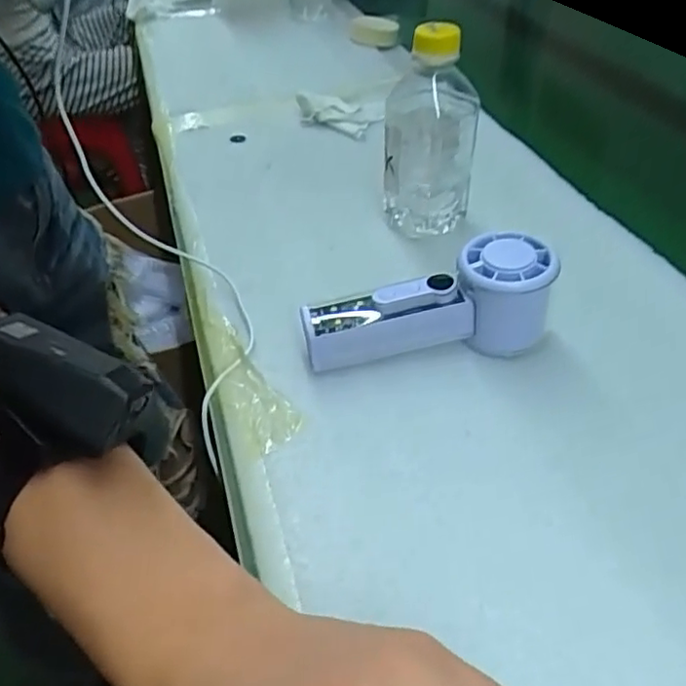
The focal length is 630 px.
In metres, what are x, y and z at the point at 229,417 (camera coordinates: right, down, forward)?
(-0.065, 0.043, 0.362)

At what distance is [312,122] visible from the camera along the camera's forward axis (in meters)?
0.635

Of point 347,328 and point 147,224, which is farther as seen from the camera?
point 147,224

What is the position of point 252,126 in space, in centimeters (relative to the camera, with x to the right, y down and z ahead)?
(-8.8, -21.2, 61.6)

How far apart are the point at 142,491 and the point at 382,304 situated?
171mm

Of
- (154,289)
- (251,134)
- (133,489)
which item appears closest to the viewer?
(133,489)

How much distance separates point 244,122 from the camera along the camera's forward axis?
2.003 ft

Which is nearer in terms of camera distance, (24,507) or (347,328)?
(24,507)

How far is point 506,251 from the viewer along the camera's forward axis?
14.60 inches

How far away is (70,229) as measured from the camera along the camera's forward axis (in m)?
0.583

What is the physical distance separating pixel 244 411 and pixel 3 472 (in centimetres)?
14.3

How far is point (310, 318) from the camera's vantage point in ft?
1.179

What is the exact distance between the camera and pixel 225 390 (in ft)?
1.239

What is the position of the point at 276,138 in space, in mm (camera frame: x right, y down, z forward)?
(-69, -210, 646)

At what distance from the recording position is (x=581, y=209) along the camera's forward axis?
507 millimetres

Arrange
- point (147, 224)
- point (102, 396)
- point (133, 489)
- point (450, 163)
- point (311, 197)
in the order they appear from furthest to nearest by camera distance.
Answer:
point (147, 224) > point (311, 197) > point (450, 163) > point (133, 489) > point (102, 396)

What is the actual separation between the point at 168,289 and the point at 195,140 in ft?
1.415

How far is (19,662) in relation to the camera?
34.63 inches

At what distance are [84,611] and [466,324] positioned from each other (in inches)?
9.86

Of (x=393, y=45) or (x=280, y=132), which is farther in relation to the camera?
(x=393, y=45)

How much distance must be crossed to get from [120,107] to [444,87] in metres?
1.389

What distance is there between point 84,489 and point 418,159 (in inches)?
13.43

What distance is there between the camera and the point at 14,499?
24.0cm
